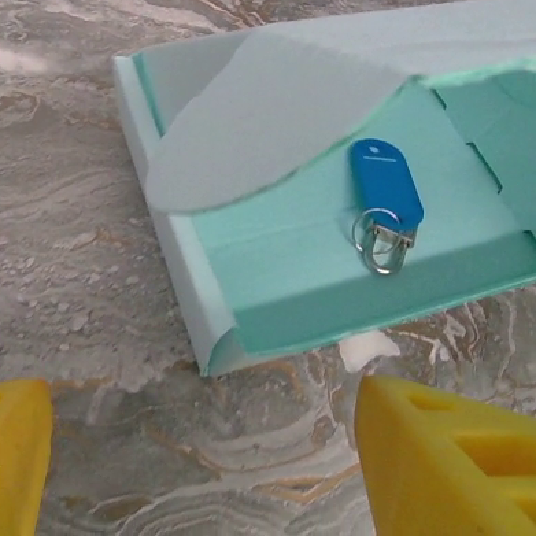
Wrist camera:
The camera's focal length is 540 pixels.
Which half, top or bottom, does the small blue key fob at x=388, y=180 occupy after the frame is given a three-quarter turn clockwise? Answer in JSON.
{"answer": "top"}

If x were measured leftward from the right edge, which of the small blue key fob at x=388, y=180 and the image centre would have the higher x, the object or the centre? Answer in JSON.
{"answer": "the centre"}

